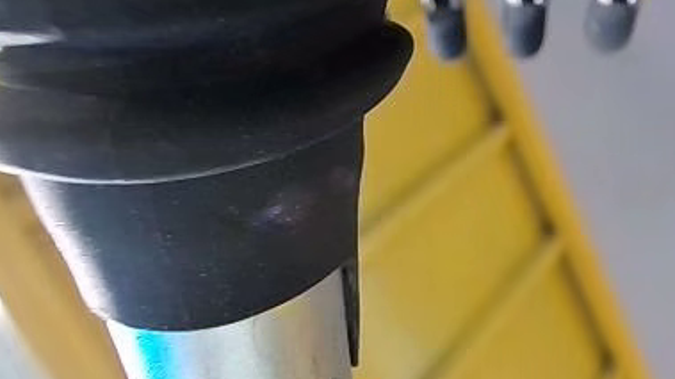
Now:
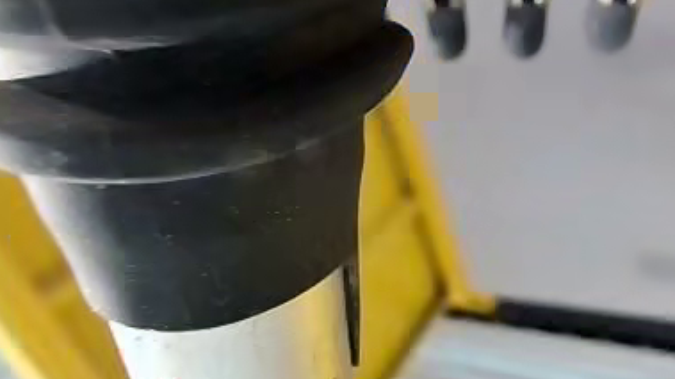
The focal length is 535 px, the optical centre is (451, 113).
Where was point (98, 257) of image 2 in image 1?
on the gripper
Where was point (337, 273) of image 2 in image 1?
on the gripper
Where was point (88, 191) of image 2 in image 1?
on the gripper
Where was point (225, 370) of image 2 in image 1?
on the gripper
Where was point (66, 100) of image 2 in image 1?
on the gripper
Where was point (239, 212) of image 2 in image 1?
on the gripper
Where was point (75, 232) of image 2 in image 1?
on the gripper
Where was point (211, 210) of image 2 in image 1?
on the gripper
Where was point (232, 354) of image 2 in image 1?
on the gripper
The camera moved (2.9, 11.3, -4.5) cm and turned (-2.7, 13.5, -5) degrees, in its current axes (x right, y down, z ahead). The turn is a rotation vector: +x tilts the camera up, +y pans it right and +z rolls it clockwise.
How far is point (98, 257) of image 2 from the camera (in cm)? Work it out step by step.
In image 1: it moves with the camera, so can't triangulate
Depth by eye: about 6.7 cm
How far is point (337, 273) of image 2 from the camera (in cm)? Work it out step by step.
In image 1: it moves with the camera, so can't triangulate
Depth by eye: about 8.2 cm
